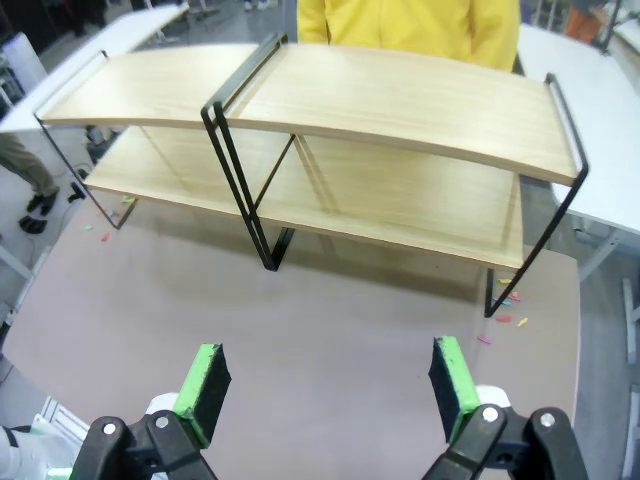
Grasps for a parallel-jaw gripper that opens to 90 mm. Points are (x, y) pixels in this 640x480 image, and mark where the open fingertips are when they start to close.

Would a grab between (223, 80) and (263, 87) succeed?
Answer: Yes

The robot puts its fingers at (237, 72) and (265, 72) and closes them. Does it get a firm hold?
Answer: Yes

